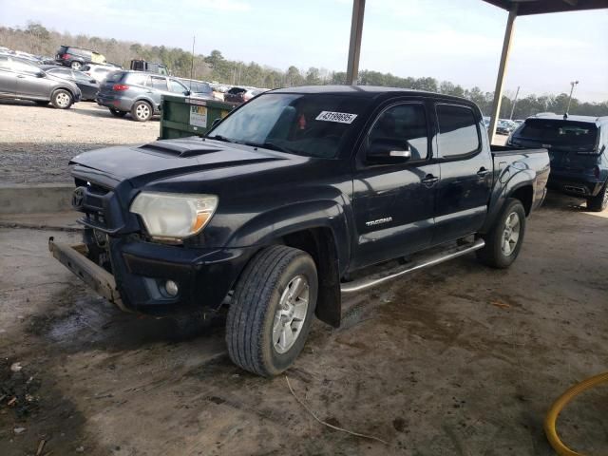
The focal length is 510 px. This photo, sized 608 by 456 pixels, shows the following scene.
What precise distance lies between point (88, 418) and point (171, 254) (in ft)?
3.06

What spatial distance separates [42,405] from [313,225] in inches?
69.1

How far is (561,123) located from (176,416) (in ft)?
29.8

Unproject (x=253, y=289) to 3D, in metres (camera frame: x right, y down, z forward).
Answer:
(-0.28, 0.34, 2.85)

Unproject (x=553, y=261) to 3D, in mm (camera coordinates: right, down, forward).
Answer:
(3012, 407, 6191)

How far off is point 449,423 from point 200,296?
1525 mm

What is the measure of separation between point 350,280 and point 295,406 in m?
1.56

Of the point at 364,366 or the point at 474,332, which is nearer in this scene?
the point at 364,366

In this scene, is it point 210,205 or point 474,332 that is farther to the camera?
point 474,332

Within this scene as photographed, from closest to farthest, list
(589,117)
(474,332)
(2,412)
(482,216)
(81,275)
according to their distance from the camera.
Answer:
(2,412)
(81,275)
(474,332)
(482,216)
(589,117)

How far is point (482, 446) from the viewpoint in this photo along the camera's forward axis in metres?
2.65

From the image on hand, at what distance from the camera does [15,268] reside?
4.38 metres

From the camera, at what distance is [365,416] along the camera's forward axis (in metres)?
2.82

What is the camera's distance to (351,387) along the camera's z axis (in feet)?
10.2

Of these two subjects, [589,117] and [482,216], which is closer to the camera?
[482,216]

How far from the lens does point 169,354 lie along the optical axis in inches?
131

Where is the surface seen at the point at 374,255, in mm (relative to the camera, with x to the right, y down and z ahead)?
(510, 195, 3697)

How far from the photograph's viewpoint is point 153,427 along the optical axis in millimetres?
2582

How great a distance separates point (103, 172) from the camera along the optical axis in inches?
118

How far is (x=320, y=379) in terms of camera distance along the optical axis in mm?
3168

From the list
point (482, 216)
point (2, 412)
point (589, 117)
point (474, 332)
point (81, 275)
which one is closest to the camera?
point (2, 412)

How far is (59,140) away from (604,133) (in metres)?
10.5

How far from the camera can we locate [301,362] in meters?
3.36
